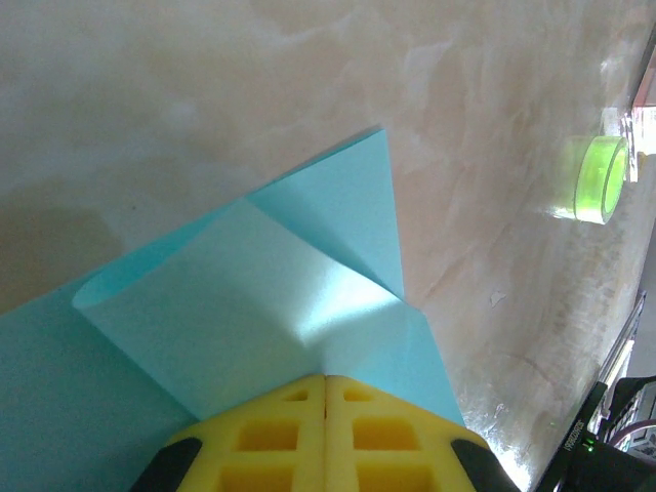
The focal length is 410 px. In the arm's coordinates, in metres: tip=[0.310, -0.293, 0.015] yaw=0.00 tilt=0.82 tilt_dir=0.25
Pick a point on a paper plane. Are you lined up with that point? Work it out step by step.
Paper plane: pixel (256, 308)
Where the gripper would land if lowered vertically: (318, 393)
Offset right in the picture ~ -0.017 m
Offset up in the picture ~ 0.028 m
Picture right, in the arm's axes = (cos(yaw), sin(yaw)) = (cos(0.00), sin(0.00)) = (1.000, 0.000)
Picture up, in the arm's axes = (-sin(yaw), cos(yaw)) = (0.000, 1.000)
Move = offset right * picture right + offset up * picture up = -0.017 * (1.000, 0.000) + 0.028 * (0.000, 1.000) = (-0.017, 0.028) m
New position = tip + move = (0.310, -0.293) + (-0.017, 0.028) = (0.293, -0.265) m
Length of the move = sqrt((-0.017)**2 + 0.028**2) = 0.033 m
Lined up (within 0.02 m)? 0.033 >= 0.02, so no
